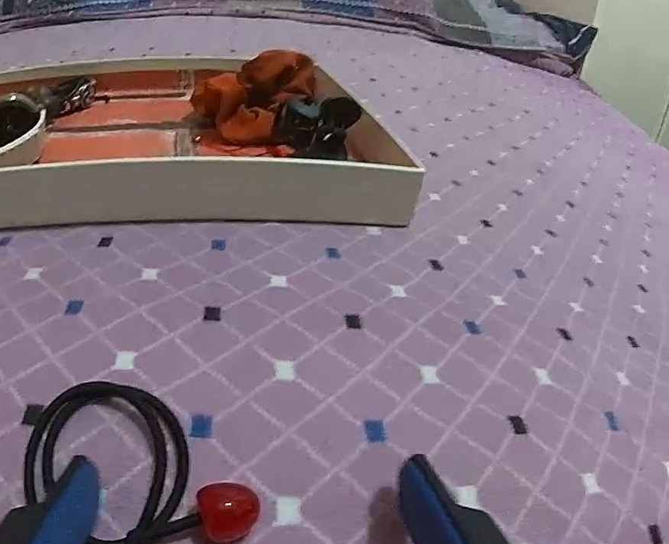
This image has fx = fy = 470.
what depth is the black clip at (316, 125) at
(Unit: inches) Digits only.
11.3
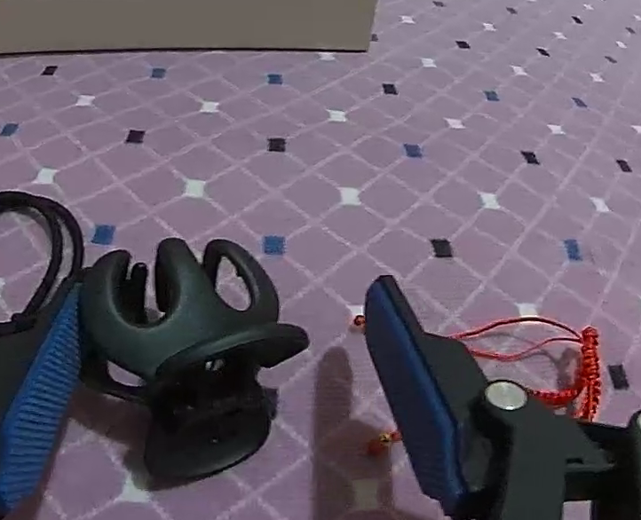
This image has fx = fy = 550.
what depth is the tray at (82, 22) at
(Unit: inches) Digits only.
8.6
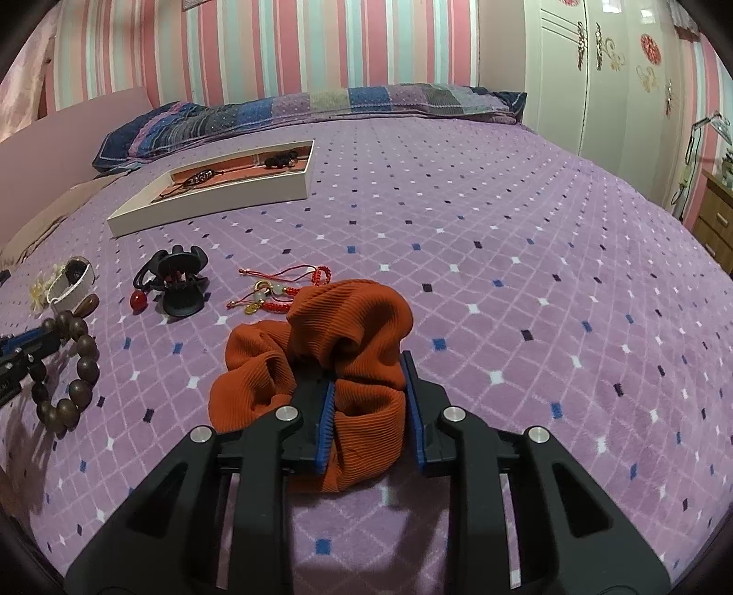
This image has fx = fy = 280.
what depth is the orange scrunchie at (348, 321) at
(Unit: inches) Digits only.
3.5
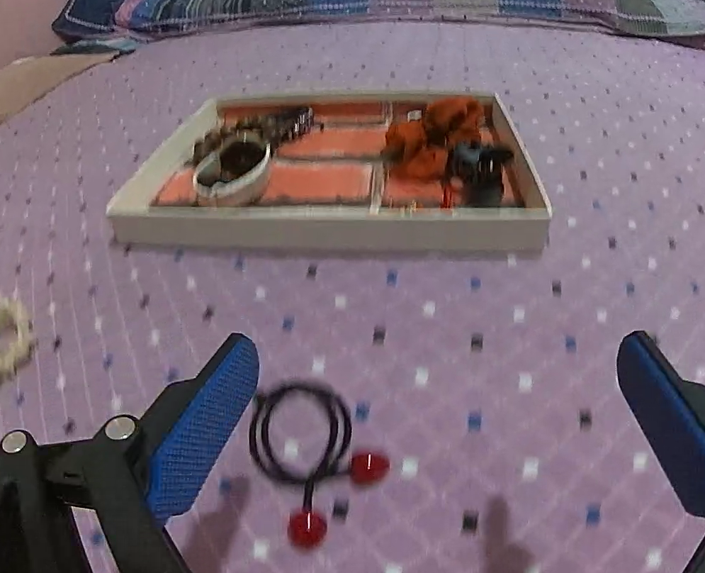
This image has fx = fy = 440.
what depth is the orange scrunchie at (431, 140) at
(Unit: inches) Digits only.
14.4
